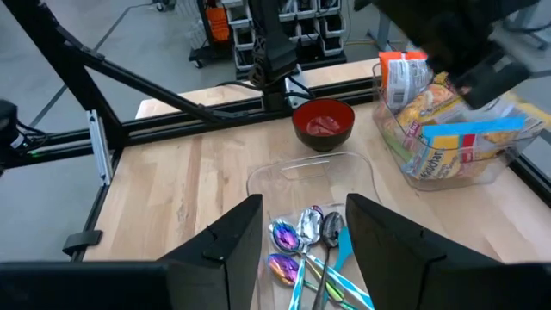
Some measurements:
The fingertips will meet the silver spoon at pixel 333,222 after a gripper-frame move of seven centimetres to the right, eighteen centimetres down and twenty-six centimetres forward.
